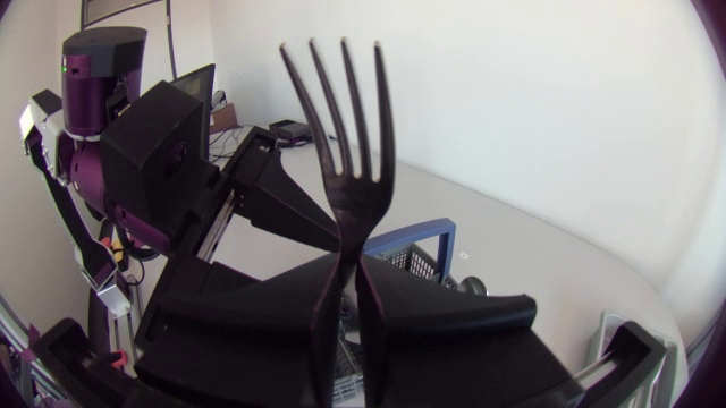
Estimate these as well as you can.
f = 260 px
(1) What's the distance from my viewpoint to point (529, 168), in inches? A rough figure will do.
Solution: I'd estimate 24 in.
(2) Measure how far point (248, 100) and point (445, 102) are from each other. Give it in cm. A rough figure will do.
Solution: Looks like 83 cm.
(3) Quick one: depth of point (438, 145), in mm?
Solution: Close to 756 mm.
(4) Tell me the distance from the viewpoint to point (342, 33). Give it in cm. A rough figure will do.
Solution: It's 72 cm away.
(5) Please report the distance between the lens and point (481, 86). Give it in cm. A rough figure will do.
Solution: The camera is 62 cm from point (481, 86).
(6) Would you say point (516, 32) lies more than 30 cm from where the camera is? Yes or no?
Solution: Yes.
